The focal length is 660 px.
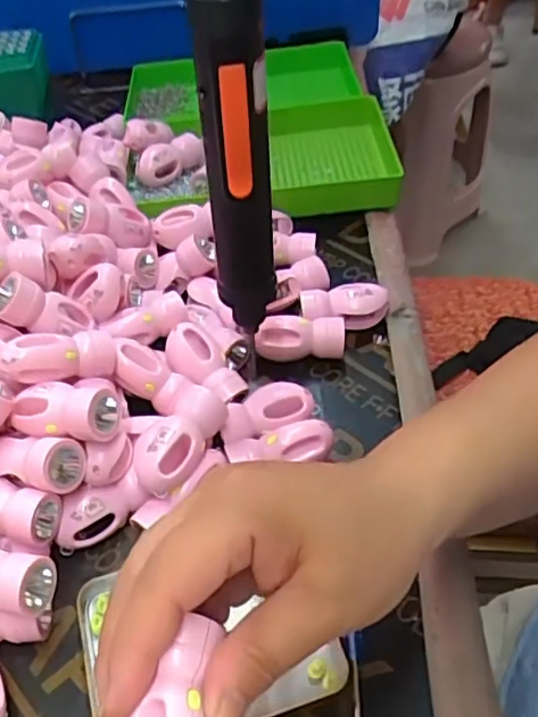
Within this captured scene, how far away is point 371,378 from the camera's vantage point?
18.59 inches

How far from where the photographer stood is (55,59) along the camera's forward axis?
2.739ft

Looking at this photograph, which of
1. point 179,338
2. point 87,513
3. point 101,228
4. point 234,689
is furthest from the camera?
point 101,228

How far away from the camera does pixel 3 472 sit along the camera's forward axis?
0.364 meters

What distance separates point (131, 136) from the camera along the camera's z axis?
0.602 m

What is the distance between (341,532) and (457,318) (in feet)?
2.463

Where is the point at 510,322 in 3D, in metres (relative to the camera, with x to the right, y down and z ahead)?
(0.310, -0.046, 0.878)

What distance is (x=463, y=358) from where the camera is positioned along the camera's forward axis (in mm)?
872

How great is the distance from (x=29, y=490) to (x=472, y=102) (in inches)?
63.38

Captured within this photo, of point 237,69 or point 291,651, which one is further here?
point 237,69

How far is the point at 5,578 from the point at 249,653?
15.6 cm

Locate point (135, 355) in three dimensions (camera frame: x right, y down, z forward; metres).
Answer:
(-0.086, -0.002, 0.421)

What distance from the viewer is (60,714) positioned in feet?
1.060

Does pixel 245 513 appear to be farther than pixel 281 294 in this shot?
No

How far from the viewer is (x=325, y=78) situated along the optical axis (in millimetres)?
836

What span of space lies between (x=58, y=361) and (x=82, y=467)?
6.5 centimetres

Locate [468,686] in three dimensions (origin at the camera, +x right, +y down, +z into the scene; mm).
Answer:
(95, 158, 320)

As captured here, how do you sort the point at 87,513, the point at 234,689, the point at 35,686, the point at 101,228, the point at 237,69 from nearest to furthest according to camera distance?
the point at 234,689, the point at 237,69, the point at 35,686, the point at 87,513, the point at 101,228

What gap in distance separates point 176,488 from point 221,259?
5.15 inches

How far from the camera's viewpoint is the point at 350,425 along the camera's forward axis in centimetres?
44.3

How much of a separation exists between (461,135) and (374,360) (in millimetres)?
1531

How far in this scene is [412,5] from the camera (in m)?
1.083

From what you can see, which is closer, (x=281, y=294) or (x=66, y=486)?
(x=66, y=486)
